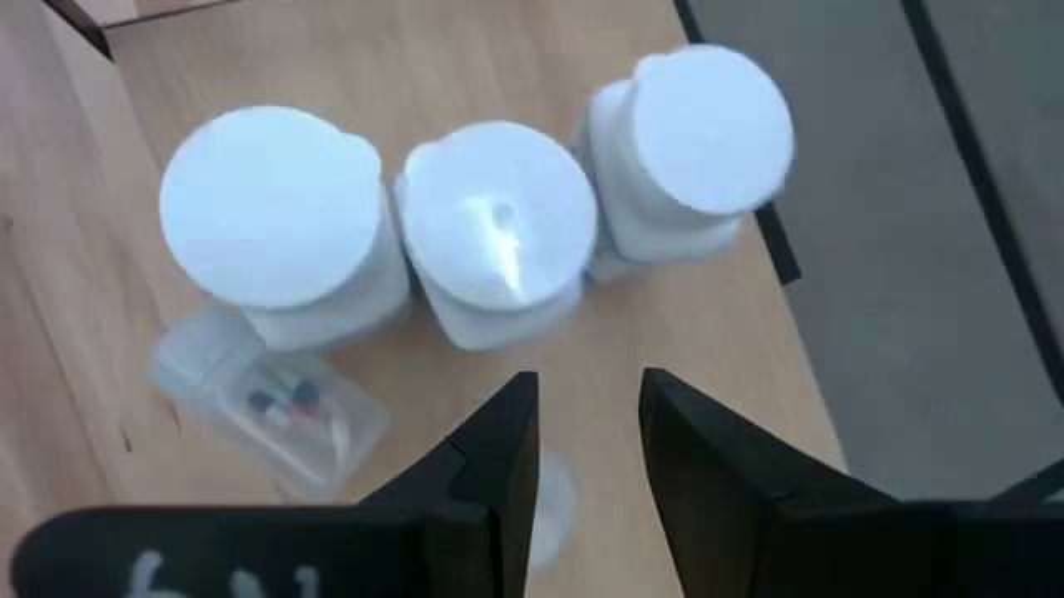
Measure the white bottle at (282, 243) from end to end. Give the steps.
Physical size ≈ 5.1 cm
Edges: (250, 108), (308, 347)
Apparent size = √((308 − 250)² + (347 − 108)²) = 246 px
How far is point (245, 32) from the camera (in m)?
0.178
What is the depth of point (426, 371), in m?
0.182
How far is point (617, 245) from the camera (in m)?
0.138
